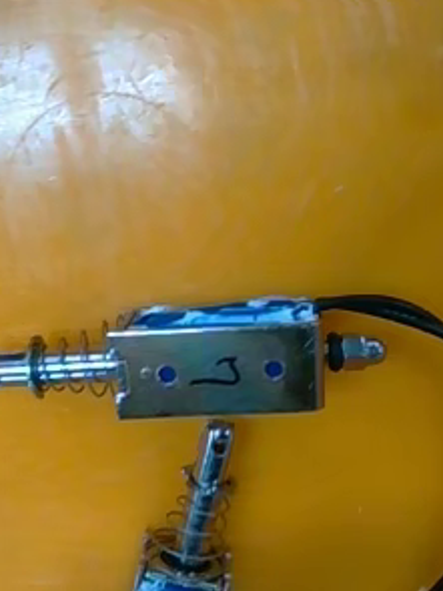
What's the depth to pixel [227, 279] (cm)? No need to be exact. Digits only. 12
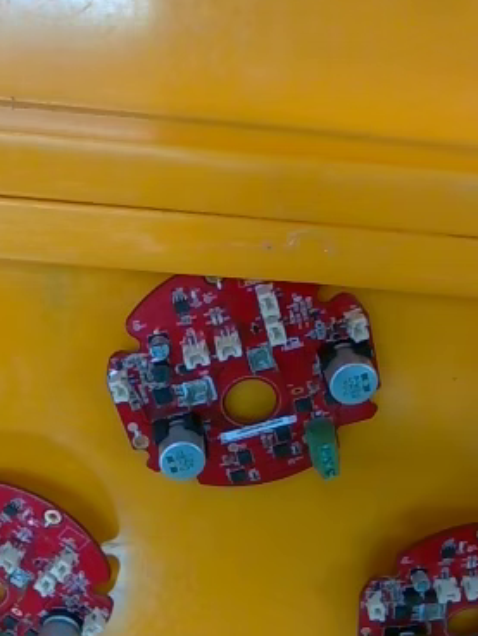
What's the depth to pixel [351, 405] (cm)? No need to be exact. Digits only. 24
